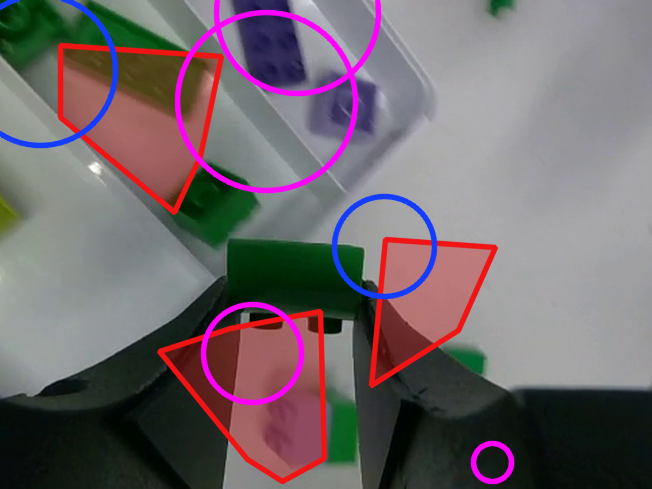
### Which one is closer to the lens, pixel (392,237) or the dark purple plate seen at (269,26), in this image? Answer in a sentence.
Out of pixel (392,237) and the dark purple plate seen at (269,26), closest to the camera is the dark purple plate seen at (269,26).

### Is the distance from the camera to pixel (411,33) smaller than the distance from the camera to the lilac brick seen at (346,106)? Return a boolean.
false

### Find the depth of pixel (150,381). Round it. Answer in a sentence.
The range from the camera to pixel (150,381) is 3 inches.

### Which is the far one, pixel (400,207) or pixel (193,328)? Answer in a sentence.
In this photo, of pixel (400,207) and pixel (193,328), the more distant one is pixel (400,207).

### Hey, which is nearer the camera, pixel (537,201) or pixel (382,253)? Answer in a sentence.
In the comparison between pixel (537,201) and pixel (382,253), the closer to the camera is pixel (382,253).

